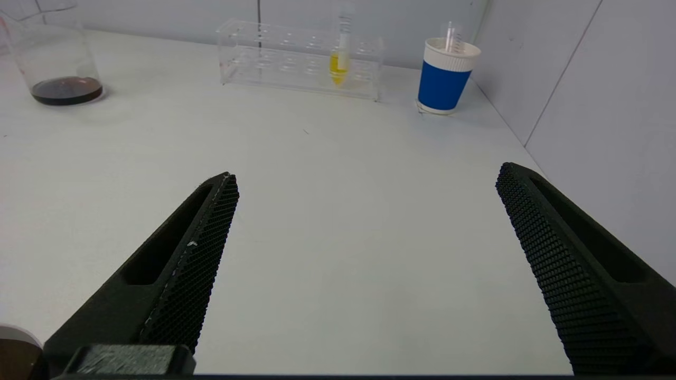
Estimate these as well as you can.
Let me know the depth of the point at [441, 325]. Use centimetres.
24.0 centimetres
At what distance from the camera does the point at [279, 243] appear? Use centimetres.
28.2 centimetres
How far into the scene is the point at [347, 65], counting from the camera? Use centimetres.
50.2 centimetres
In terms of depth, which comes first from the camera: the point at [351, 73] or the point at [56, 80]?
the point at [56, 80]
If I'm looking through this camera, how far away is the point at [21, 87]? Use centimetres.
43.4 centimetres
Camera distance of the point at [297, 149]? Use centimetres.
39.4 centimetres
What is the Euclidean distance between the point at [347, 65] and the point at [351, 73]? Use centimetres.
2.1 centimetres
